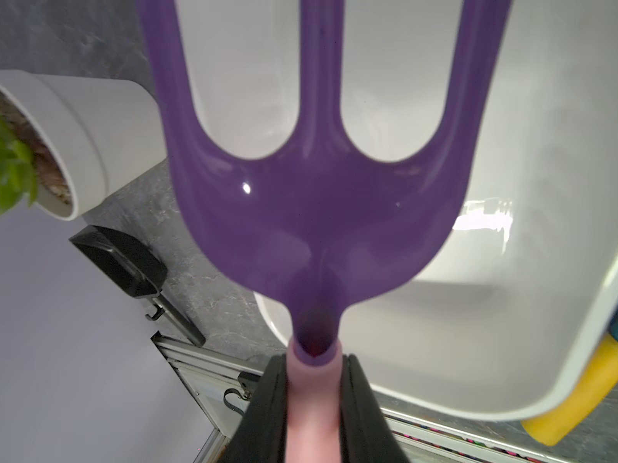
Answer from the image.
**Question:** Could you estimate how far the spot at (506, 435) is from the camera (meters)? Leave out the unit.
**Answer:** 0.241

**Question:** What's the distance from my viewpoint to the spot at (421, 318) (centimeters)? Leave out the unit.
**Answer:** 20.0

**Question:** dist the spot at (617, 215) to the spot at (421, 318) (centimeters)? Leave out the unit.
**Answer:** 12.9

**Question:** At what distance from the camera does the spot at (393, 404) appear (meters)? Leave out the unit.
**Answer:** 0.289

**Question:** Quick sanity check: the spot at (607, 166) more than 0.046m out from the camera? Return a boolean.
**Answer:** True

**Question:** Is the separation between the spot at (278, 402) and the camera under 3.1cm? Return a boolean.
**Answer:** False

